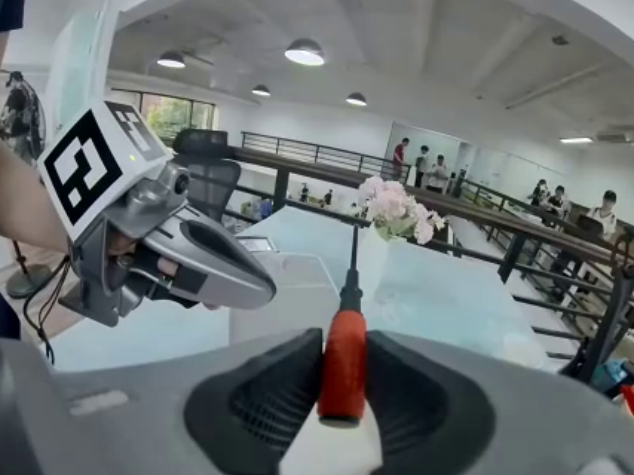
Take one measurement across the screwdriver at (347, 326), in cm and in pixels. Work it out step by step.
Actual size ≈ 1.9 cm
Edge pixels: (329, 325), (365, 327)
Apparent size = √((365 − 329)² + (327 − 325)²) = 36 px
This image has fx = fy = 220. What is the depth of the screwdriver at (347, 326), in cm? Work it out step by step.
Distance from the camera = focal length × actual size ÷ apparent size = 220 × 1.9 ÷ 36 = 11.6 cm
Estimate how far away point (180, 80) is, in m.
3.816
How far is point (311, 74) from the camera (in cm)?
492.5
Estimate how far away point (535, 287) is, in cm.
238.4
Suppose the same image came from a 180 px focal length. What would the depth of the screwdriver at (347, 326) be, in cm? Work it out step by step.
Distance from the camera = focal length × actual size ÷ apparent size = 180 × 1.9 ÷ 36 = 9.5 cm
